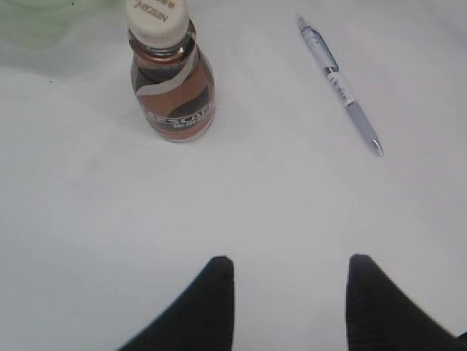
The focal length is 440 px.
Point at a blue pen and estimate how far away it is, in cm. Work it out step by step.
Pixel: (342, 87)
Opposite edges: (300, 17), (381, 155)
Apparent size = √((381 − 300)² + (155 − 17)²) = 160 px
True size ≈ 15.3 cm
Depth = focal length × true size ÷ apparent size = 440 × 15.3 ÷ 160 = 42.1 cm
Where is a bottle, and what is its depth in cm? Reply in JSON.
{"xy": [170, 69], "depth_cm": 27.1}
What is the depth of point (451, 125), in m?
0.426
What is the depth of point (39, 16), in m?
0.388
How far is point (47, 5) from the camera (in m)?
0.391
